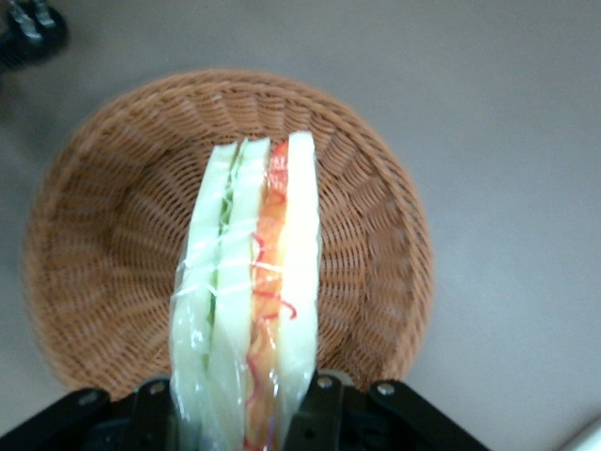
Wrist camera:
Operator: please estimate depth for point 384,185
A) 10.1 inches
B) 6.5 inches
Robot: A)
Operator: what depth is point 465,173 at
A) 12.2 inches
B) 6.2 inches
Robot: A)
Operator: How far away does point 206,195 sit from the point where this was shot?
A) 5.6 inches
B) 2.7 inches
C) 1.3 inches
D) 11.6 inches
Robot: A)
